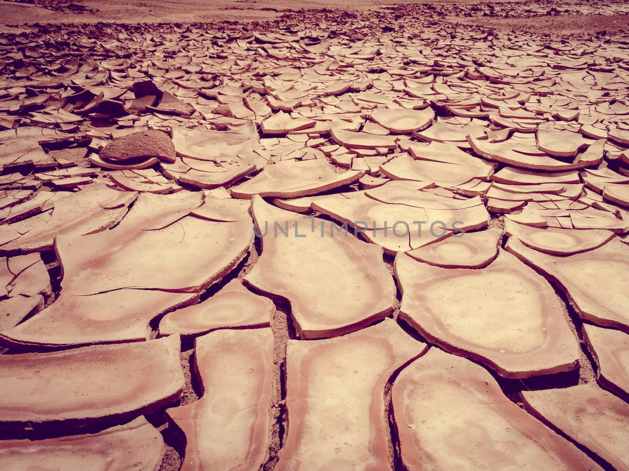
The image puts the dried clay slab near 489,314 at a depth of six hundred twelve millimetres.
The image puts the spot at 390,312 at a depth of six hundred fourteen millimetres.
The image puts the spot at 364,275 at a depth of six hundred seventy millimetres.
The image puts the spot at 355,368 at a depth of five hundred forty-one millimetres.
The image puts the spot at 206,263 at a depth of six hundred seventy-five millimetres.
